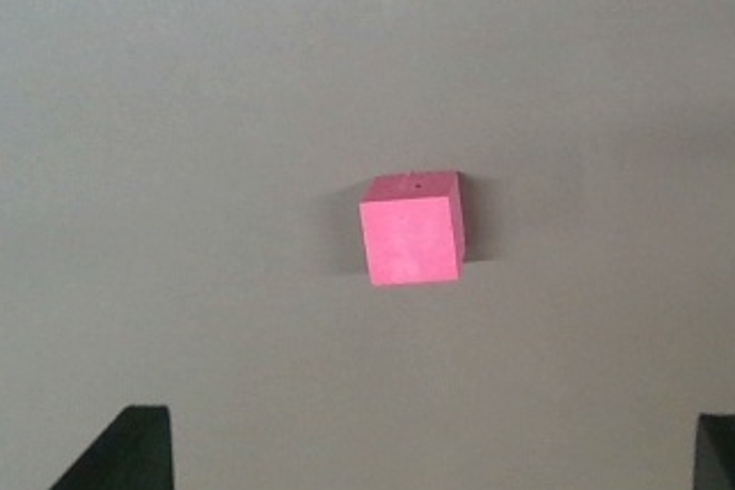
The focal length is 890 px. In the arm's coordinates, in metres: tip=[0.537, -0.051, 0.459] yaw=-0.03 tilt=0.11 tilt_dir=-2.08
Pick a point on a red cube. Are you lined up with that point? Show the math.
Red cube: at (411, 230)
Going straight down, the gripper lands at: (509, 94)
Error right in the picture ≈ -0.065 m
Error up in the picture ≈ -0.081 m
Picture right, in the arm's axes = (cos(yaw), sin(yaw)) = (cos(-0.03), sin(-0.03)) = (1.000, -0.030)
Picture up, in the arm's axes = (-sin(yaw), cos(yaw)) = (0.030, 1.000)
Move = error right × picture right + error up × picture up = -0.065 × (1.000, -0.030) + (-0.081) × (0.030, 1.000) = (-0.067, -0.079) m
Target = tip + move = (0.537, -0.051) + (-0.067, -0.079) = (0.470, -0.130) m
Length of the move = √((-0.067)² + (-0.079)²) = 0.104 m
Lined up (within 0.02 m)? 0.104 ≥ 0.02, so no
